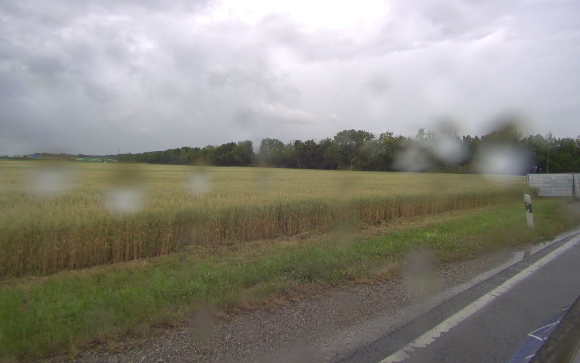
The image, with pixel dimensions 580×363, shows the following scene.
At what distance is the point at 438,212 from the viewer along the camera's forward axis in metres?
14.6

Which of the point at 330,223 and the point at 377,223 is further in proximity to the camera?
the point at 377,223

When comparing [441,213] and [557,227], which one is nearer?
[557,227]

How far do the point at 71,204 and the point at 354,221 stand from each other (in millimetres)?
8013

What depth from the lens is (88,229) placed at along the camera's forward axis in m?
5.82

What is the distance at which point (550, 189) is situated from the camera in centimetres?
2607

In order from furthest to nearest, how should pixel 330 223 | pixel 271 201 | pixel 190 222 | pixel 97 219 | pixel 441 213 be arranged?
pixel 441 213
pixel 330 223
pixel 271 201
pixel 190 222
pixel 97 219

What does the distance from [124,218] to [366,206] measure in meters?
8.04

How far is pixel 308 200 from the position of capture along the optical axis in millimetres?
9861

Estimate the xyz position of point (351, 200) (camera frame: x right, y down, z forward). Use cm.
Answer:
(207, 61, 1100)

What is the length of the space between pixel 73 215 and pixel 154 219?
1474 millimetres

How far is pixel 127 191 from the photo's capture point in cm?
1008

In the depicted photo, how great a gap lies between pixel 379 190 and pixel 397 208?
1.11 meters

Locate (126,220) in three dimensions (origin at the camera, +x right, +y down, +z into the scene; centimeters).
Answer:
(-325, 76, 637)

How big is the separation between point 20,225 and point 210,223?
348 cm

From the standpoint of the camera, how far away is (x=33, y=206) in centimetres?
638

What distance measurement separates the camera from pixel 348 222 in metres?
10.5

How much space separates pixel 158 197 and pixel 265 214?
2.83 m

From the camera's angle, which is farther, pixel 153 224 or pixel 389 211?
pixel 389 211

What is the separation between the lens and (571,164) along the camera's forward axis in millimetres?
79168

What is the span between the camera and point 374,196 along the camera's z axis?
11827 millimetres

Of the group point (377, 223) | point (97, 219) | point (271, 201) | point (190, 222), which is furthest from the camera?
point (377, 223)

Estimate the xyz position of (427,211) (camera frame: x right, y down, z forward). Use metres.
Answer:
(5.94, 1.23, 14.35)
